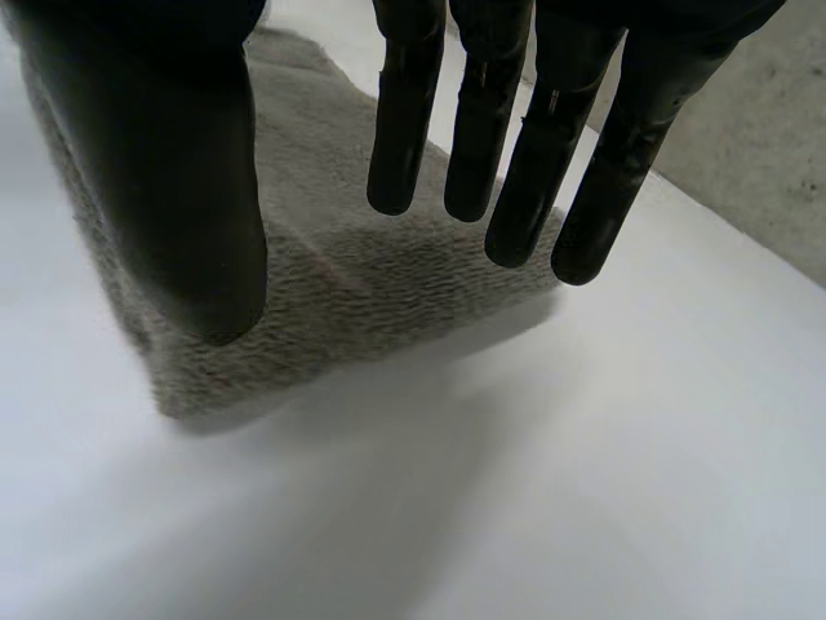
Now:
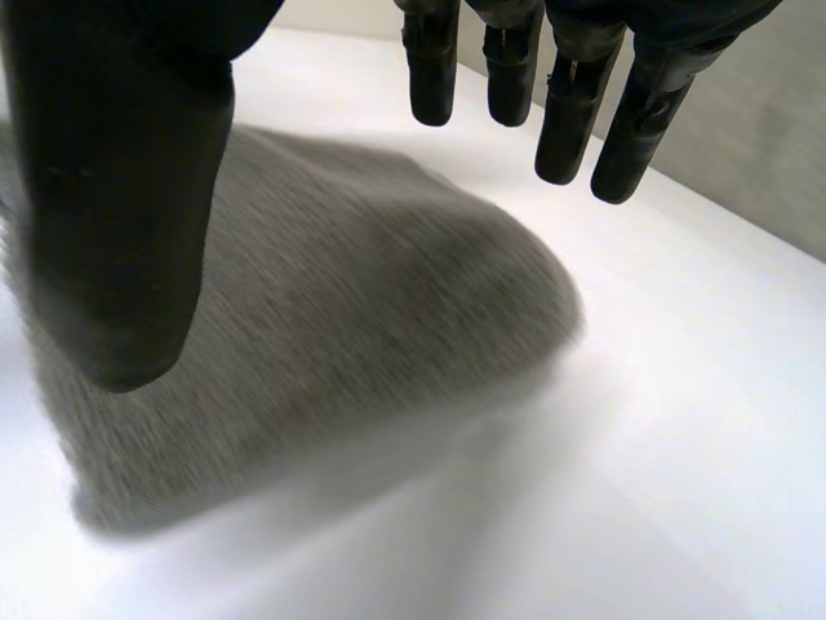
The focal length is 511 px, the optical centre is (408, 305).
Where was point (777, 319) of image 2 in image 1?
[671, 259]
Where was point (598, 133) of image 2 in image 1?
[529, 82]
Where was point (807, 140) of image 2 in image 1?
[718, 98]
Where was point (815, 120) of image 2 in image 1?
[726, 79]
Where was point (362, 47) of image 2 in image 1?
out of view
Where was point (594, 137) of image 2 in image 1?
[525, 86]
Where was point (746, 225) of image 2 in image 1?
[659, 180]
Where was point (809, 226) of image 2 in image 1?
[715, 184]
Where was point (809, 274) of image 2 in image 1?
[709, 227]
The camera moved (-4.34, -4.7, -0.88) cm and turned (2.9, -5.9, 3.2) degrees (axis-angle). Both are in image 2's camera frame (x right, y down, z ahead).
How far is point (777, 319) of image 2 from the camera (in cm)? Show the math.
In image 1: (671, 259)
Lens distortion: small
Without the rotation = (671, 259) rotated by (-2.9, 5.9, -3.2) degrees = (738, 266)
Shift in y = 266 - 319 = -53 px
Pixels from centre = 266 - 305 = -39 px
Depth = (focal length × move down - pixels from centre × move ahead) / shift = (511 × (-4.7) - (-39) × (-0.88)) / (-53) = (-2401.7 - 34.32) / (-53) = -2436.02 / (-53) = 46.0 cm
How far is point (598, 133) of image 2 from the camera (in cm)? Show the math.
In image 1: (529, 82)
Lens distortion: small
Without the rotation = (529, 82) rotated by (-2.9, 5.9, -3.2) degrees = (571, 98)
Shift in y = 98 - 133 = -35 px
Pixels from centre = 98 - 305 = -207 px
Depth = (focal length × move down - pixels from centre × move ahead) / shift = (511 × (-4.7) - (-207) × (-0.88)) / (-35) = (-2401.7 - 182.16) / (-35) = -2583.86 / (-35) = 73.8 cm
